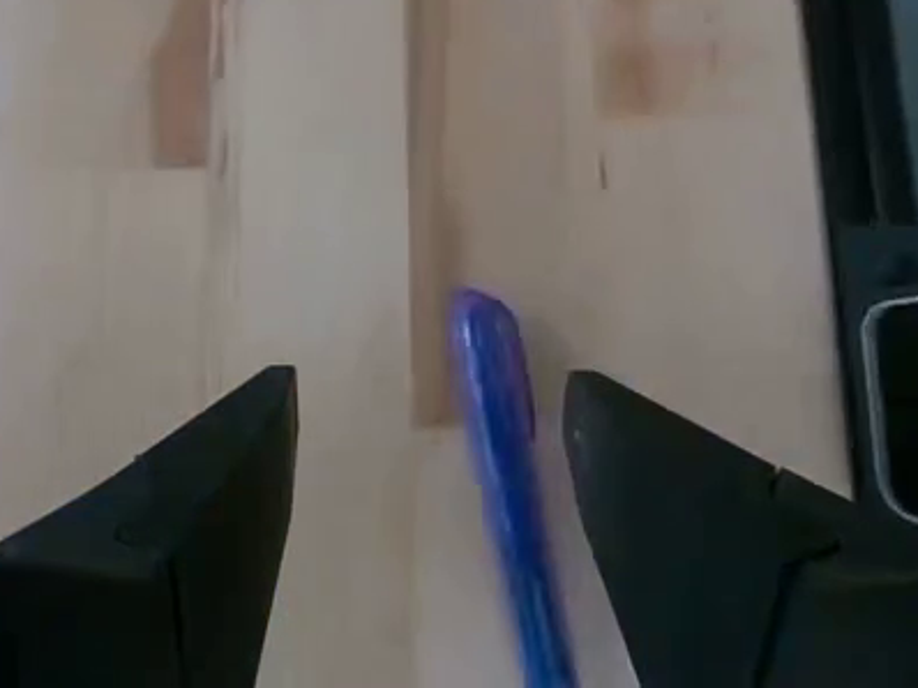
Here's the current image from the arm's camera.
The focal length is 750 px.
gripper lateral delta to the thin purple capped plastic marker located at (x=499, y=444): Right by 1.4 centimeters.
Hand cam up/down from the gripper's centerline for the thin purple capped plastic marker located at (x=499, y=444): Down.
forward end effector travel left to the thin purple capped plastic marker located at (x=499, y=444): 3.0 centimeters.
